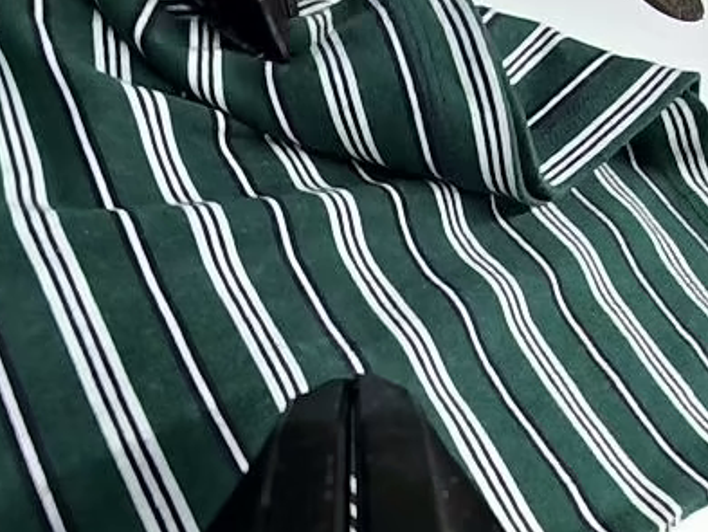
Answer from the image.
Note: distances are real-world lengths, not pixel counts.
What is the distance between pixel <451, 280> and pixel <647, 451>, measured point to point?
~75 millimetres
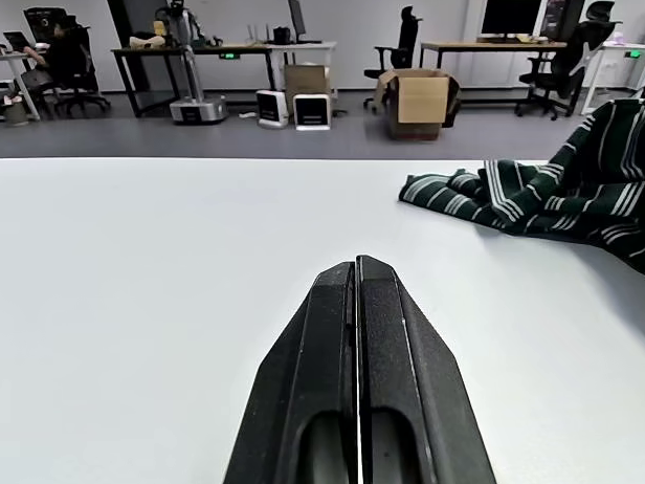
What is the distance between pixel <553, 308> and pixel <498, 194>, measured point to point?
~136 millimetres
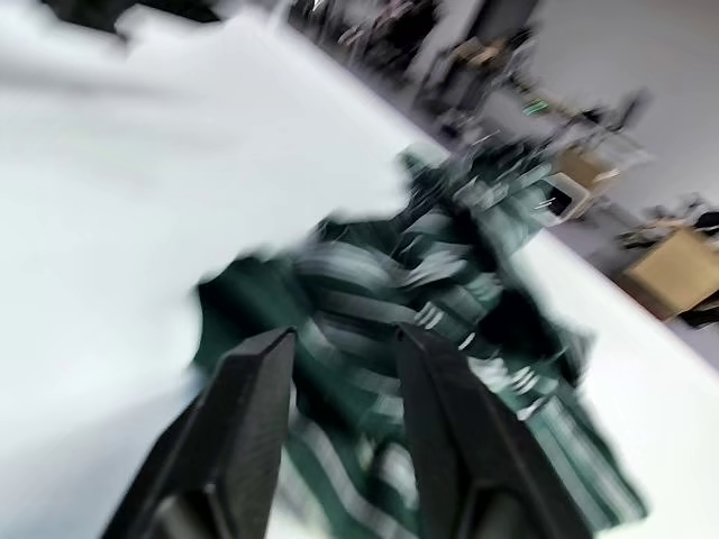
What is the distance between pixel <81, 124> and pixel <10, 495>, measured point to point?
~237 millimetres
